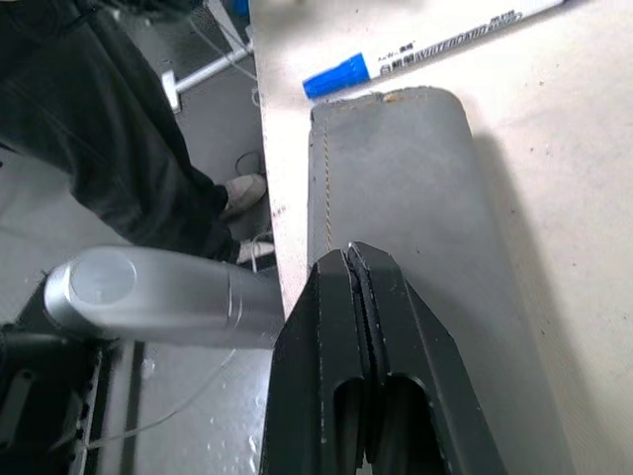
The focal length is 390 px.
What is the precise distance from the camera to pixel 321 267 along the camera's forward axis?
82mm

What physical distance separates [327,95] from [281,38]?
74mm

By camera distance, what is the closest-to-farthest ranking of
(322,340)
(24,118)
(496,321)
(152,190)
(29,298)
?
(322,340) < (496,321) < (29,298) < (24,118) < (152,190)

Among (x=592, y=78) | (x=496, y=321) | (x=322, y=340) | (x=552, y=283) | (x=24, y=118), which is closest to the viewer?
(x=322, y=340)

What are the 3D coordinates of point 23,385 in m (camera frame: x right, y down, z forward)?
(-0.201, 0.106, 0.268)

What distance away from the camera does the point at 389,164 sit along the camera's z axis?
124 mm

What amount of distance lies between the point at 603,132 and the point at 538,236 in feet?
0.157

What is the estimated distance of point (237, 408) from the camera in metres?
0.820

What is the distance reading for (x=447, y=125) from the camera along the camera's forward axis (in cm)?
13.0

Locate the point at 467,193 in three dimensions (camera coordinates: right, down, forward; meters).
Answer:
(0.047, -0.012, 0.117)

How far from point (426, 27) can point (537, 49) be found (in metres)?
0.054

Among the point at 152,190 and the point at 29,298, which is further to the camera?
the point at 152,190

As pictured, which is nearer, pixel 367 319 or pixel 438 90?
pixel 367 319

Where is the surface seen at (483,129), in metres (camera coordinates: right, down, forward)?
(0.068, -0.042, 0.155)

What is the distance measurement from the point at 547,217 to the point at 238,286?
0.357 m

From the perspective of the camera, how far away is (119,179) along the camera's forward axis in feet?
2.196

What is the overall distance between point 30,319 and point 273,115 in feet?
0.896

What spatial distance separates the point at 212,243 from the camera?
890 mm

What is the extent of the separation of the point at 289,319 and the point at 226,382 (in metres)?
0.862

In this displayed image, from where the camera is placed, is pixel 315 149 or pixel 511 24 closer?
pixel 315 149

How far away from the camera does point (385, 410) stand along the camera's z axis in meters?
0.061

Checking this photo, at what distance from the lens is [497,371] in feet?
0.288

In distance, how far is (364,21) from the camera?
21.8cm
